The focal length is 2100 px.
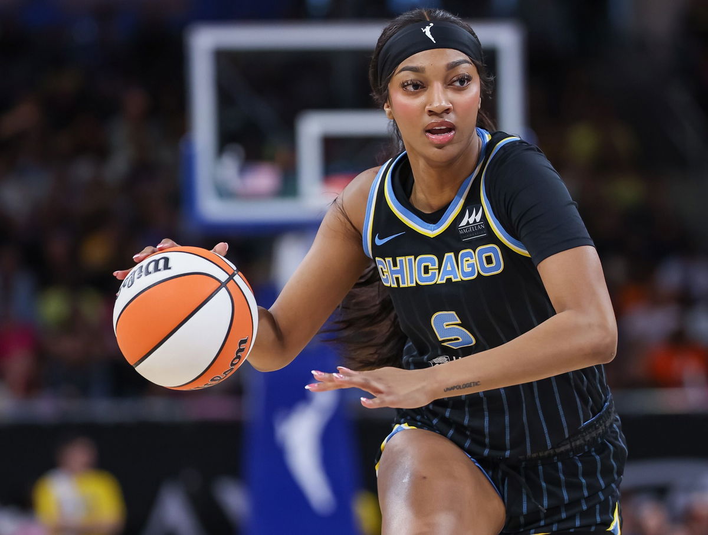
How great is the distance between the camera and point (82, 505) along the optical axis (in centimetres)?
1673

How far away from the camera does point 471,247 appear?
5957 mm

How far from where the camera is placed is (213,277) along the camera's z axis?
638 cm

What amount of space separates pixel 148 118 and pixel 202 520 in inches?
334

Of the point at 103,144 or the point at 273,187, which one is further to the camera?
the point at 103,144

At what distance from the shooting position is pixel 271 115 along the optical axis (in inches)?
650

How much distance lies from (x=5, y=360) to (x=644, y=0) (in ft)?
41.8

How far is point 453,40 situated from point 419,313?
838 mm

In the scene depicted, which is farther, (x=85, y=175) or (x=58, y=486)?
(x=85, y=175)

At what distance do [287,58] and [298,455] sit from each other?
9.98 ft

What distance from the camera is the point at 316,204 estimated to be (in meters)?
15.3

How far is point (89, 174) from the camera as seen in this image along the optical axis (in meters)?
23.1

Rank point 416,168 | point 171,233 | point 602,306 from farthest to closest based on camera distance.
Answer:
point 171,233, point 416,168, point 602,306

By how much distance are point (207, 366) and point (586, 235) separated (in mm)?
1280

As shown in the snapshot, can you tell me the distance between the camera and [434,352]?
20.9 feet

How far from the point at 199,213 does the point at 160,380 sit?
891cm

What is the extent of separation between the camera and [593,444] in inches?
248

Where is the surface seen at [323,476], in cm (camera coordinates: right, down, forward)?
(-22, 150, 1502)

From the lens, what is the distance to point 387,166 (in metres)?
6.62

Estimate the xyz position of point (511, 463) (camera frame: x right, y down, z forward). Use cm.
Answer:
(47, 58, 625)

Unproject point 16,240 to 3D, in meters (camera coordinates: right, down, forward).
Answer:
(-3.50, -0.28, 21.77)

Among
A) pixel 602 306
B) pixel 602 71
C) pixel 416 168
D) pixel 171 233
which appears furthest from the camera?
pixel 602 71
